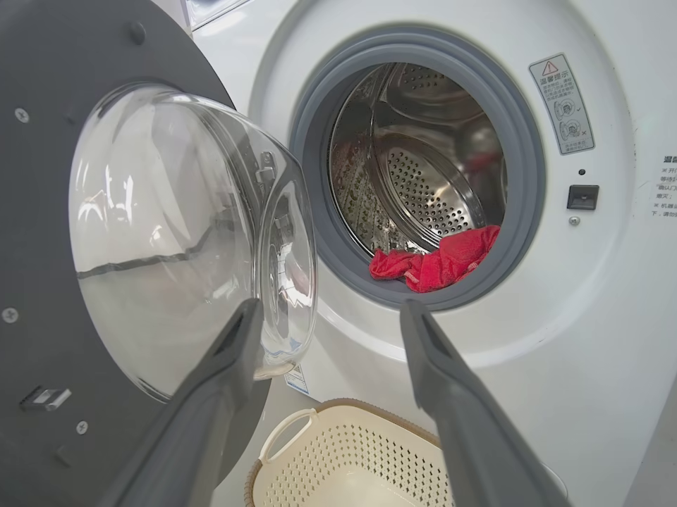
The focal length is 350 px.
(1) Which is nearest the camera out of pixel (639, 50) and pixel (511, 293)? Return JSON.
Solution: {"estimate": "pixel (639, 50)"}
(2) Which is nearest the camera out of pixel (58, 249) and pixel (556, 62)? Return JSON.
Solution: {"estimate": "pixel (58, 249)"}
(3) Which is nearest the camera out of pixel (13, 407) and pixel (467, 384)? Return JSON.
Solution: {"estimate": "pixel (467, 384)"}
